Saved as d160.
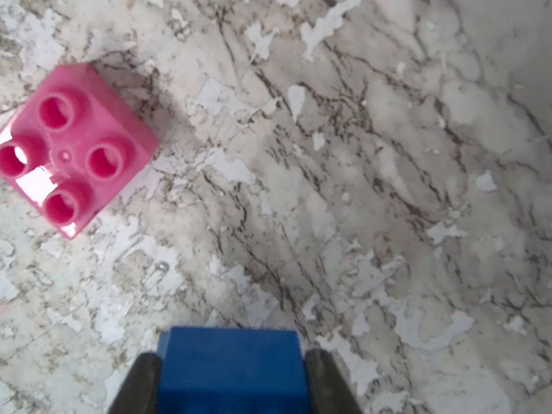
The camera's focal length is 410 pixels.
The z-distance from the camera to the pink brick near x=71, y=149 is 3.9 in.
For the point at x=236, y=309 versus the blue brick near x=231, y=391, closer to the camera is the blue brick near x=231, y=391.
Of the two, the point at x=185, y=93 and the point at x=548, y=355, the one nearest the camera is the point at x=185, y=93.
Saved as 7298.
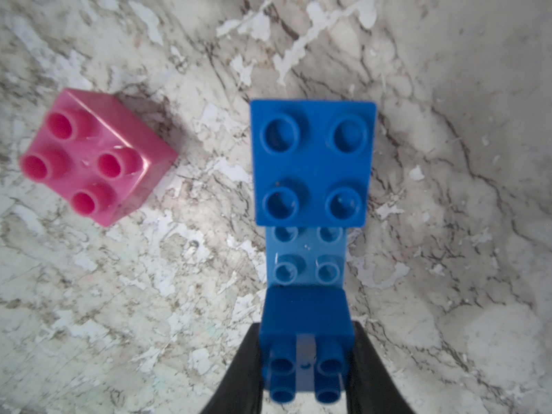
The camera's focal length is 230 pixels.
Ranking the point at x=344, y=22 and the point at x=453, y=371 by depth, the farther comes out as the point at x=453, y=371.
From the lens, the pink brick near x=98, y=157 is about 3.1 in away.
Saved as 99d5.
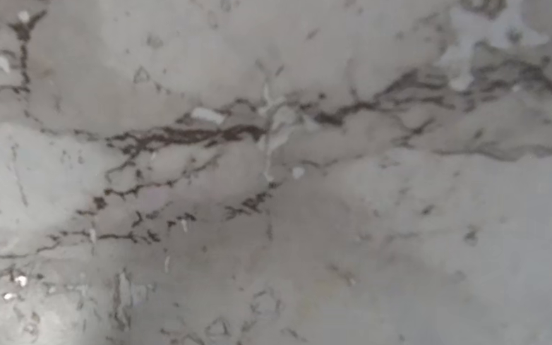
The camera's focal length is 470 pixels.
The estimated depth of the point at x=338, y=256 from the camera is 4.2 in.
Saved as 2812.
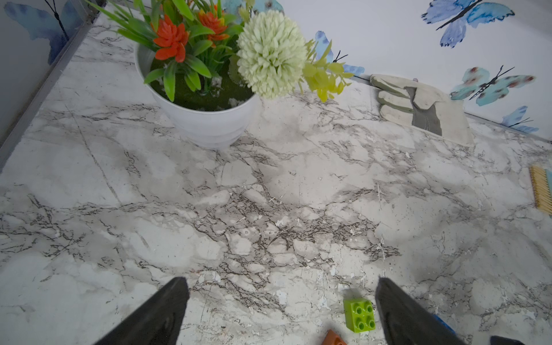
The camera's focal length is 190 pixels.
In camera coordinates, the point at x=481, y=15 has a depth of 13.3 in.
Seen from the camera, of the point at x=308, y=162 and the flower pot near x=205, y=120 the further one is the point at x=308, y=162.
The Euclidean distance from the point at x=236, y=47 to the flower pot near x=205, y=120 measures 2.8 in.
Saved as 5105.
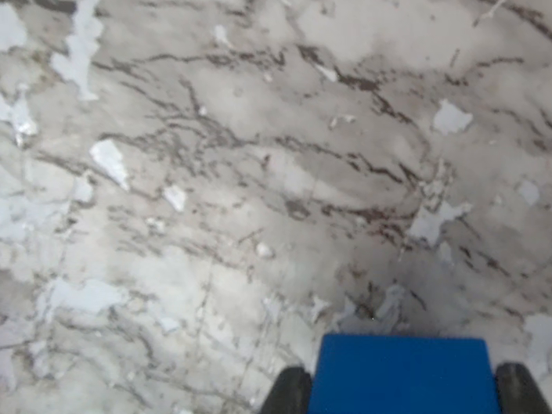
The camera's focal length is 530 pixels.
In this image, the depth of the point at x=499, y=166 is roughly 3.7 in.
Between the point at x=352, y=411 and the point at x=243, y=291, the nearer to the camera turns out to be the point at x=352, y=411.
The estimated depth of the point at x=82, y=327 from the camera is 4.9 in.
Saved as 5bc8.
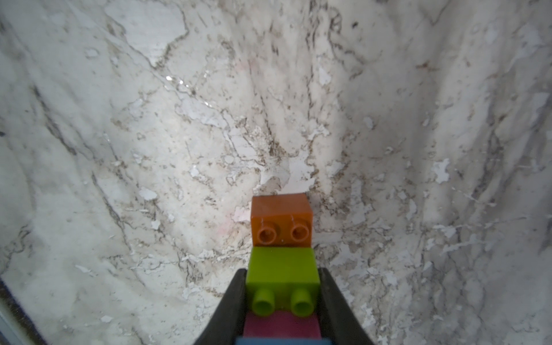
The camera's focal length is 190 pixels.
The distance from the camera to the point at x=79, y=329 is 5.4 in.
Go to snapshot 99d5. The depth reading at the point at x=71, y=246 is 3.7 in.
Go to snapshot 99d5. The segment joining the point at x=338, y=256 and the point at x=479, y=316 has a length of 1.3 in.
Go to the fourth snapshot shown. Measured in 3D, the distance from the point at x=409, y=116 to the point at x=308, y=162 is 10.7 in.
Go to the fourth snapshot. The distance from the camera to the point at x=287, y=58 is 6.5 in.
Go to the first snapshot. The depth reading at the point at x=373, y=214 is 5.4 in.
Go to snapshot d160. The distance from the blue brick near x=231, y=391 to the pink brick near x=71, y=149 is 2.6 in.
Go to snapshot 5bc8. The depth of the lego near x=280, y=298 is 3.2 in.
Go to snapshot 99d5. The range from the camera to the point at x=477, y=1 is 4.0 in.
